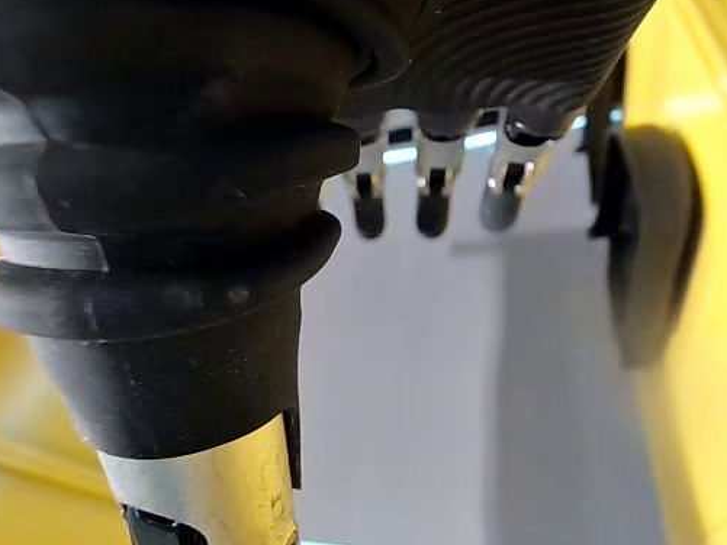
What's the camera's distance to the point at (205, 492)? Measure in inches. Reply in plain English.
The point at (205, 492) is at a depth of 3.2 inches.
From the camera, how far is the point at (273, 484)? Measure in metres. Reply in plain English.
Looking through the camera, the point at (273, 484) is about 0.089 metres away.
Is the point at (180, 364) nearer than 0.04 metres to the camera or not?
no
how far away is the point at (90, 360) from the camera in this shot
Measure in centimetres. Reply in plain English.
The camera sees the point at (90, 360) at a depth of 7.0 centimetres.
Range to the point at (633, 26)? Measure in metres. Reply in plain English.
The point at (633, 26) has a depth from the camera of 0.082 metres.
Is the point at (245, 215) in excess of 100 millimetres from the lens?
no
